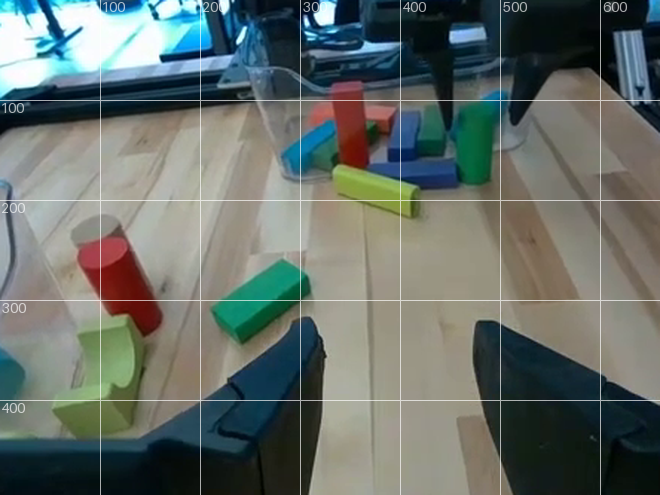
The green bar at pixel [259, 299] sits 208 millimetres from the gripper's fingertips.
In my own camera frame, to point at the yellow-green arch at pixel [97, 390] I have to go down.
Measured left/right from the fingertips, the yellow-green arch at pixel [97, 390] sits 143 millimetres left.
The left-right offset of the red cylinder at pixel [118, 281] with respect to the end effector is 151 millimetres left.
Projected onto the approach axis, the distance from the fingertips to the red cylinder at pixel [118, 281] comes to 167 millimetres.
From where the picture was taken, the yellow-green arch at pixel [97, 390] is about 247 millimetres away.
